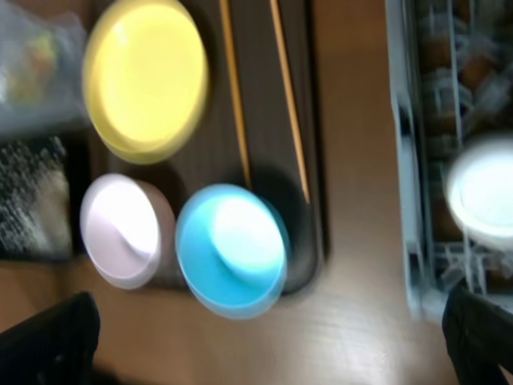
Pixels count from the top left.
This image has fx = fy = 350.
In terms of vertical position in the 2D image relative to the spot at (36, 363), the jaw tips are further up.
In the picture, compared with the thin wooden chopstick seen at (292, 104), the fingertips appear lower.
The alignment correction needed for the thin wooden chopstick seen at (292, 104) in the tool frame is 2.6cm right and 0.7cm up.
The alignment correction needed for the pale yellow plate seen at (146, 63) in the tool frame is 14.5cm left and 3.9cm up.
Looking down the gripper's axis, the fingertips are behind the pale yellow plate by 37.4cm.
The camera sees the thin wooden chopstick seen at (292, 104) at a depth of 34.4cm.
